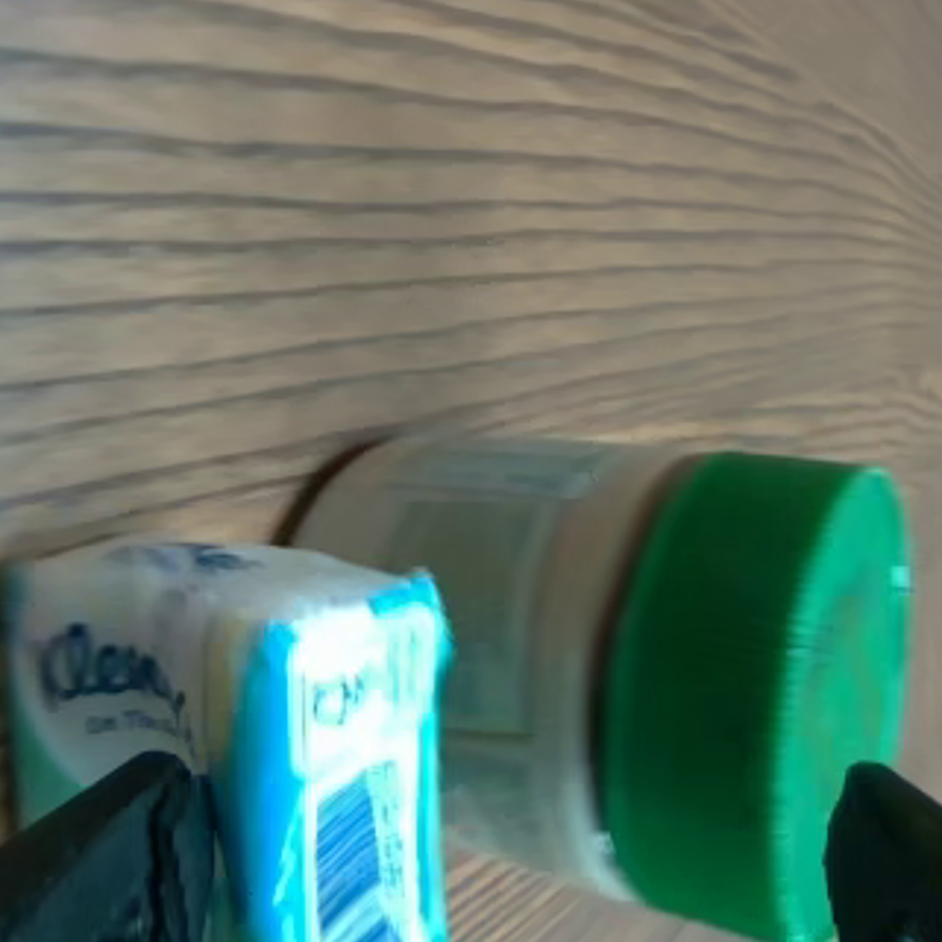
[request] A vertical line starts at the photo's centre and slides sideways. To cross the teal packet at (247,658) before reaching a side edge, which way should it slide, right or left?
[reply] left
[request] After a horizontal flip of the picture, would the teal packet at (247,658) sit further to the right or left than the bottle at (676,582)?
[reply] right
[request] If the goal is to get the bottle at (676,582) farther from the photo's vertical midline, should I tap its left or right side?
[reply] left
